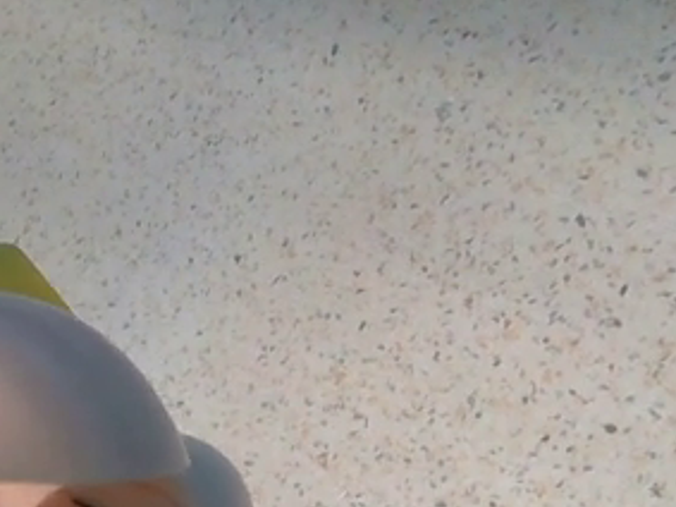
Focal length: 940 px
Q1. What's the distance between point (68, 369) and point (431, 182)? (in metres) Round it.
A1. 0.32 m

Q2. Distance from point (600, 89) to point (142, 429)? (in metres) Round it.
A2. 0.31 m

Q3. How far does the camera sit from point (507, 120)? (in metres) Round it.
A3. 0.38 m

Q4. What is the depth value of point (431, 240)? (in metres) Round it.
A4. 0.39 m

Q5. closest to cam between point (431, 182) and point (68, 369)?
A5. point (68, 369)

